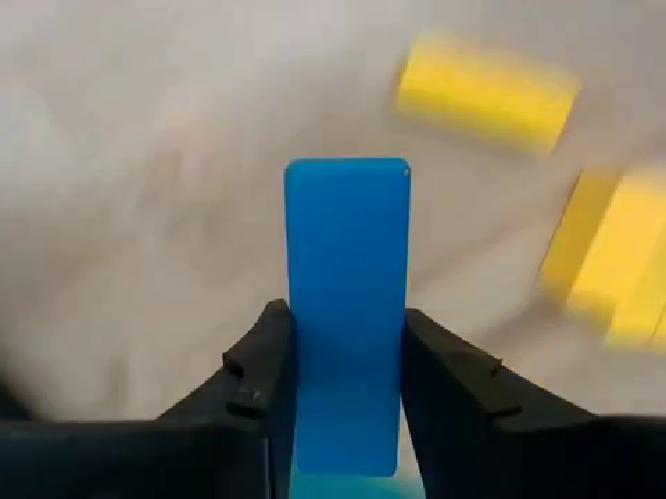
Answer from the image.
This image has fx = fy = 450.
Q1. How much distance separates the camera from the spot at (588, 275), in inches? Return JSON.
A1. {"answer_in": 8.4}

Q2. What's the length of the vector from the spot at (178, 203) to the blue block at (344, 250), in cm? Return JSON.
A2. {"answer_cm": 14.9}

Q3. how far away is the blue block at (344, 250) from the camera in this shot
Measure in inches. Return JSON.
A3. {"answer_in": 3.6}

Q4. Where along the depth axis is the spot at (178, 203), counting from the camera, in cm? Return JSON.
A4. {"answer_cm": 21.6}

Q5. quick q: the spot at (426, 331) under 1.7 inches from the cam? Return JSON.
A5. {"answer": false}

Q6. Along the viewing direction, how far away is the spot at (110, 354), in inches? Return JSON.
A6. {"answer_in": 9.5}

